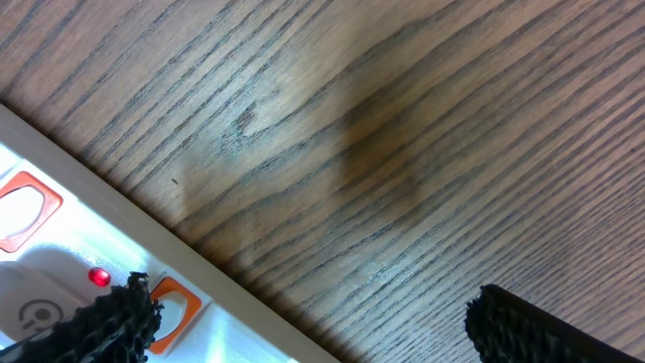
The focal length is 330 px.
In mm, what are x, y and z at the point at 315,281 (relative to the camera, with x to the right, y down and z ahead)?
(-1, 40, 128)

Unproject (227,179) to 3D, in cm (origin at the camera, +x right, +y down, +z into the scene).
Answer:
(-3.3, 0.0, 11.9)

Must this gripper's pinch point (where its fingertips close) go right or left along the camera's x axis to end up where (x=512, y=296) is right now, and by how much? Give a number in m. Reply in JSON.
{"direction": "right", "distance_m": 0.049}

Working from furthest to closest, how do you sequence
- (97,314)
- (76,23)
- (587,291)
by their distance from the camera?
(587,291)
(76,23)
(97,314)

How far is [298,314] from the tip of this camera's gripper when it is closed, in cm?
4.2

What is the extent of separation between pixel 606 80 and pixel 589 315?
0.302 feet

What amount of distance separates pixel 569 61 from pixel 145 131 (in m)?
0.148

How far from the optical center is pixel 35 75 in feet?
0.363

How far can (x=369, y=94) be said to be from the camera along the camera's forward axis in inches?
4.41

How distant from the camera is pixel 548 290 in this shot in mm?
129

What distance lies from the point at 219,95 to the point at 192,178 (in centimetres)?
3.2

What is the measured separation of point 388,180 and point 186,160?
0.240ft

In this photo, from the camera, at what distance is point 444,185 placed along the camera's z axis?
4.70 inches

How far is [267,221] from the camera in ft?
0.401

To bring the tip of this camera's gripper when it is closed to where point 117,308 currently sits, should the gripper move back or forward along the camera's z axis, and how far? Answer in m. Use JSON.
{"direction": "back", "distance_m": 0.019}

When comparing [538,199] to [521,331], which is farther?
[538,199]

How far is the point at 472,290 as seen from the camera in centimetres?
12.9

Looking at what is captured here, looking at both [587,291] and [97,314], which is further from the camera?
[587,291]

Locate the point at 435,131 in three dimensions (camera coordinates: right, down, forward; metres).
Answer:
(0.041, -0.017, 0.115)

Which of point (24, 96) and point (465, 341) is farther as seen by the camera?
point (465, 341)

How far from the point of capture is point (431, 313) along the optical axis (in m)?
0.131

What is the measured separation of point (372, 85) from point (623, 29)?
0.085 m

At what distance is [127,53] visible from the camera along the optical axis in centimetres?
10.9

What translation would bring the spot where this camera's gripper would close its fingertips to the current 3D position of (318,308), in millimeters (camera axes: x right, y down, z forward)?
(0, 16, 36)

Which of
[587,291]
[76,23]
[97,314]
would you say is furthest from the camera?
[587,291]

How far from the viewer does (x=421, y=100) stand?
11.3 centimetres
